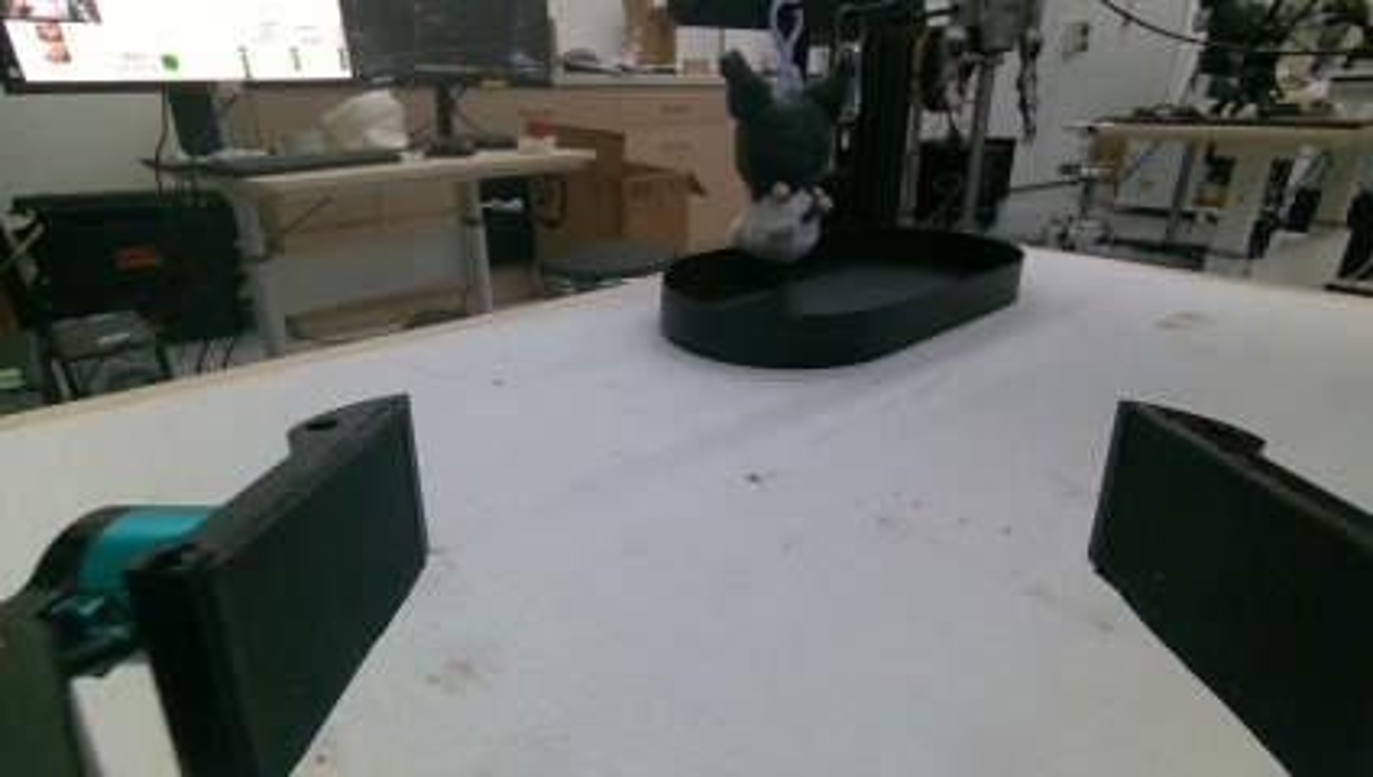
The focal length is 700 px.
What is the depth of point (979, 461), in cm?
27.6
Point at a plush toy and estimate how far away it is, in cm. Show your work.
Position in the image: (785, 131)
Endpoints: (788, 95), (788, 260)
Size in the image = 260 - 95 = 165 px
Actual size ≈ 10.7 cm
Depth = focal length * actual size / size in the image = 700 * 10.7 / 165 = 45.4 cm
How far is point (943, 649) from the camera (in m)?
0.182
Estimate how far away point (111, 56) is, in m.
1.265
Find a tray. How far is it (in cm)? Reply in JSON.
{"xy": [885, 309], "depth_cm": 37.1}
